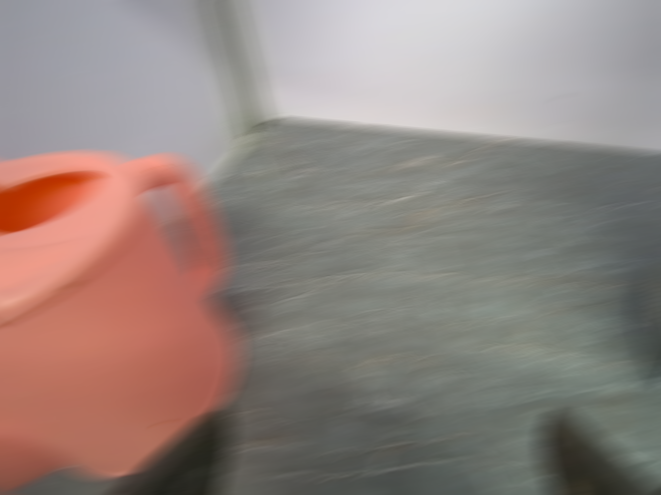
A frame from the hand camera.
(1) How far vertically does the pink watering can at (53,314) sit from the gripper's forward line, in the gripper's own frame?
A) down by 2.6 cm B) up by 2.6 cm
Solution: B
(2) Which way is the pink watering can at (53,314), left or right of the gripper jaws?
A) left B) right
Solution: A
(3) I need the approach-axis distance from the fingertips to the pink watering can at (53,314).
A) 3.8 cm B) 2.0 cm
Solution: B
